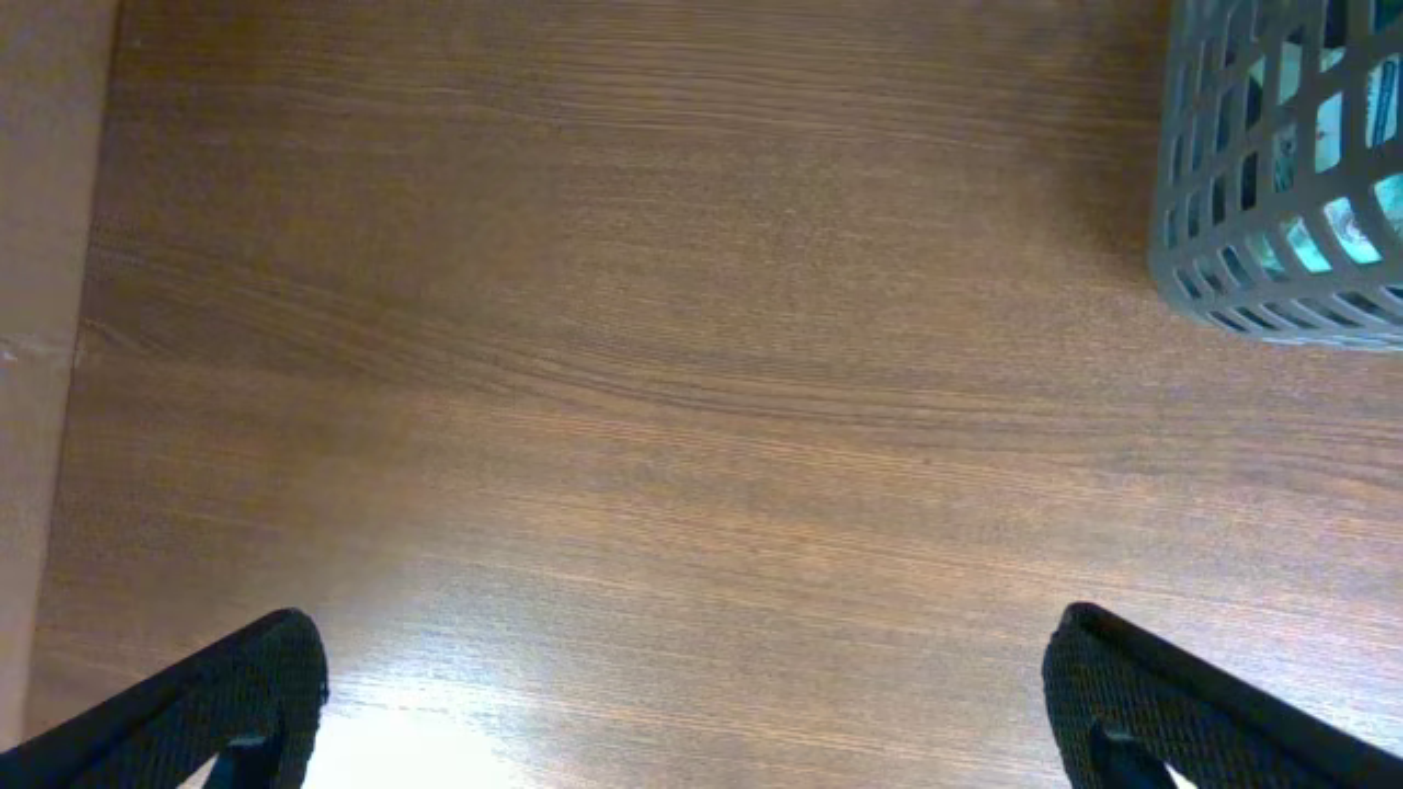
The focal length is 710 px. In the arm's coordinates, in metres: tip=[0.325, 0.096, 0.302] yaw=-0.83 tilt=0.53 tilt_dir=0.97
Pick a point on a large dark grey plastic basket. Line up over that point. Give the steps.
Large dark grey plastic basket: at (1235, 277)
Going straight down, the gripper lands at: (776, 488)
Error right in the image ≈ 0.190 m
Error up in the image ≈ 0.096 m
Image right, in the arm's axes = (cos(yaw), sin(yaw)) = (cos(-0.83), sin(-0.83)) = (0.675, -0.738)
Image up, in the arm's axes = (-sin(yaw), cos(yaw)) = (0.738, 0.675)
Move = error right × image right + error up × image up = 0.190 × (0.675, -0.738) + 0.096 × (0.738, 0.675) = (0.199, -0.075) m
New position = tip + move = (0.325, 0.096) + (0.199, -0.075) = (0.524, 0.021) m
Distance to move = √(0.199² + (-0.075)²) = 0.213 m
Already lined up (within 0.02 m)? 0.213 ≥ 0.02, so no
